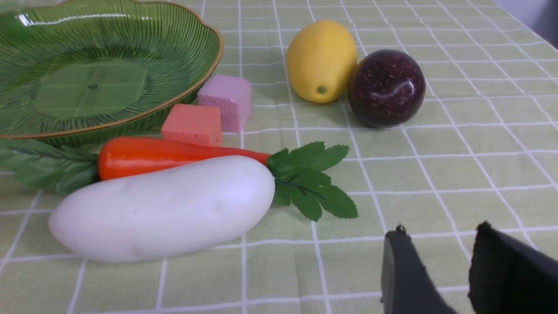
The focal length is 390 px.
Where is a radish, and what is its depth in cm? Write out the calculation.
Position in the image: (158, 215)
Endpoints: (54, 236), (274, 190)
Size in pixels = sqrt((274 - 54)^2 + (236 - 190)^2) = 225 px
Real size: about 12.9 cm
Depth = focal length * real size / size in pixels = 390 * 12.9 / 225 = 22.4 cm
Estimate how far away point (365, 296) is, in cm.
23.4
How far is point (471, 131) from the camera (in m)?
0.352
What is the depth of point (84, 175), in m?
0.268
